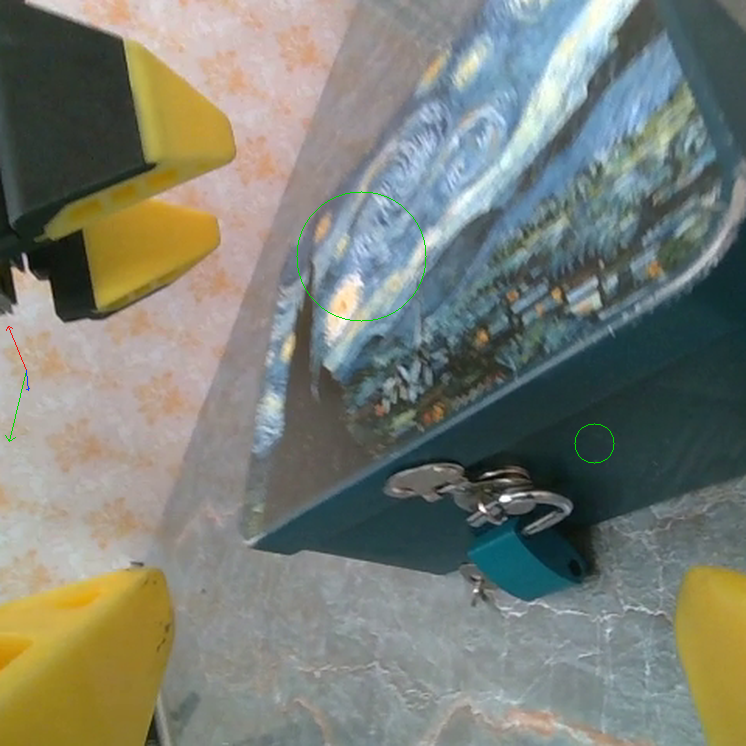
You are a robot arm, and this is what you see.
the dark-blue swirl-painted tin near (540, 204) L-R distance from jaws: 1 inch right
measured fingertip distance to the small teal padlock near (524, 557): 3 inches
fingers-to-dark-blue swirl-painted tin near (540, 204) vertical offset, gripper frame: 2 inches up
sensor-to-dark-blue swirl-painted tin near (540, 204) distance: 5 inches
